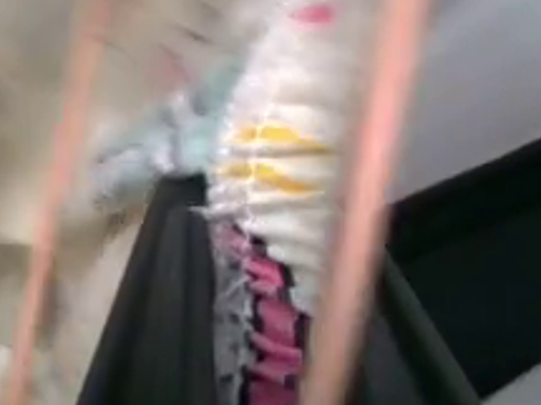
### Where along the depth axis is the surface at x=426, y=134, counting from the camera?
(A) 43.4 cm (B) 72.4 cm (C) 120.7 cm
(C) 120.7 cm

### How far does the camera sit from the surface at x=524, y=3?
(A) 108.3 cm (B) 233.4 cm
(A) 108.3 cm

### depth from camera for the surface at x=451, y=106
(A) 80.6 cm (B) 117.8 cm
(B) 117.8 cm

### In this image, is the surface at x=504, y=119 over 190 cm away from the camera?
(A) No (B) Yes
(A) No

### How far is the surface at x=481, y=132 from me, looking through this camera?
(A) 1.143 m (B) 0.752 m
(A) 1.143 m

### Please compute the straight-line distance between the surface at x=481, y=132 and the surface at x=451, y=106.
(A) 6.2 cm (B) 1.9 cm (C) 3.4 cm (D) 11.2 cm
(A) 6.2 cm

